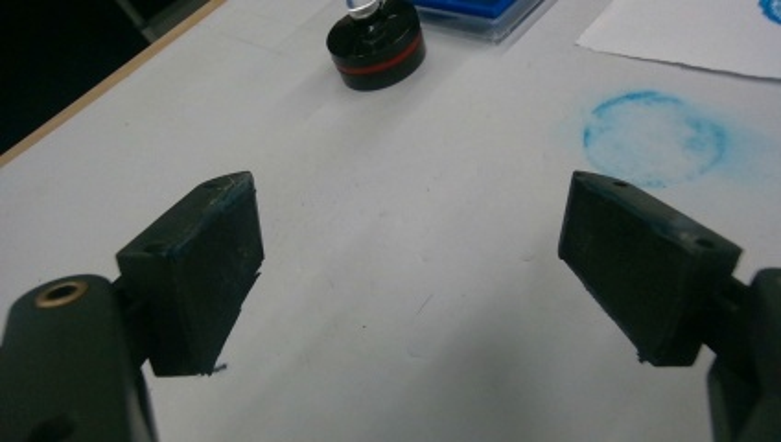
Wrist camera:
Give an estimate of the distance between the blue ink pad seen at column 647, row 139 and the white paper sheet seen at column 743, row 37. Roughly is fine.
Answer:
approximately 6 centimetres
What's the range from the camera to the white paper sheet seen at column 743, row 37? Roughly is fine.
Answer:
approximately 16 centimetres
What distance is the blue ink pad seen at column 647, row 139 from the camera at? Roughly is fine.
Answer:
approximately 15 centimetres
